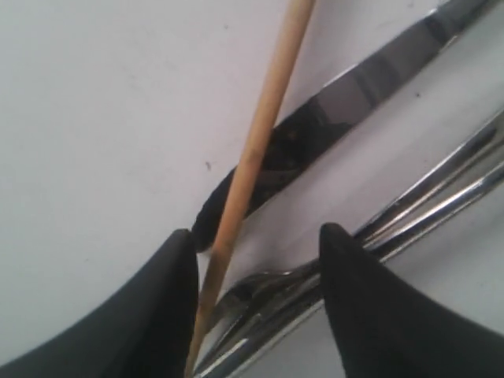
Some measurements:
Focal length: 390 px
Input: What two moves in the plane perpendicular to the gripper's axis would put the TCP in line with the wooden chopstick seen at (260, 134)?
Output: 0.3 centimetres right, then 4.3 centimetres up.
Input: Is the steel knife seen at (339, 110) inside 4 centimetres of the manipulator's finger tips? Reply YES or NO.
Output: NO.
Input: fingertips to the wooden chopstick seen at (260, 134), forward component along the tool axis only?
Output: 0.8 centimetres.
